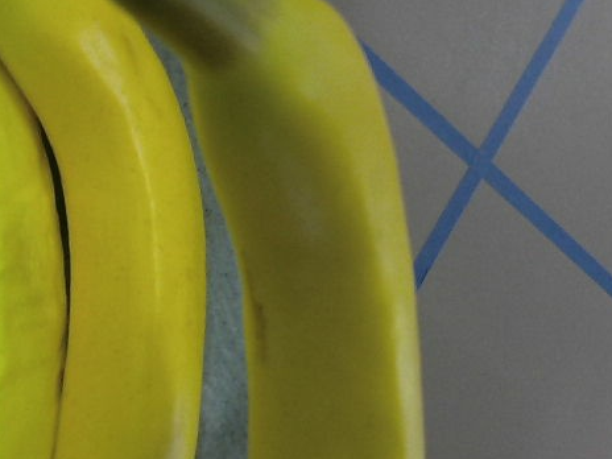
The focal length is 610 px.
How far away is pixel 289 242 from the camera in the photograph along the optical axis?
0.369 ft

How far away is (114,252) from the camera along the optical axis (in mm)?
136

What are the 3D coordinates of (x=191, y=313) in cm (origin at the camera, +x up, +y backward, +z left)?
(-2.0, -14.5, 2.7)

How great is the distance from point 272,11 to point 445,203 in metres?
0.206

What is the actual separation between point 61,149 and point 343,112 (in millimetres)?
67

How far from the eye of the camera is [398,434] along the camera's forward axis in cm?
12.0

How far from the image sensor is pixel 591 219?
1.086 ft

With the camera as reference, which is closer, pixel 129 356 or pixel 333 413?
pixel 333 413

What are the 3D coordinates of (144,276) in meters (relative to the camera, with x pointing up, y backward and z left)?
(-0.011, -0.137, 0.036)

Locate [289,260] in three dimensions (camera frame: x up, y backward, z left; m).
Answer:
(-0.006, -0.113, 0.003)

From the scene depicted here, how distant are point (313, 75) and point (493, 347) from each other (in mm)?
239

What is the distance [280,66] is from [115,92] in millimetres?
49

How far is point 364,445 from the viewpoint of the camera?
0.117m

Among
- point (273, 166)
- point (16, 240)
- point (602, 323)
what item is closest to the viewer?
point (273, 166)

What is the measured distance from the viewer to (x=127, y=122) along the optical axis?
136 mm

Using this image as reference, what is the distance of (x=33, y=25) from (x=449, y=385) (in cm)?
24.5

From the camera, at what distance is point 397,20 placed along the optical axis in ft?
0.912

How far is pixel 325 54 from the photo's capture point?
10.9cm

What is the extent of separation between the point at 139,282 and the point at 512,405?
0.242 m

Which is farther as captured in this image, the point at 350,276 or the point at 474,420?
the point at 474,420

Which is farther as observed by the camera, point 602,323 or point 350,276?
point 602,323

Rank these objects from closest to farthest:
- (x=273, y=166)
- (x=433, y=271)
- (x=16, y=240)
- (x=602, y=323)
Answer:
1. (x=273, y=166)
2. (x=16, y=240)
3. (x=433, y=271)
4. (x=602, y=323)

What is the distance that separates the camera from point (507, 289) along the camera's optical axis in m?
0.311
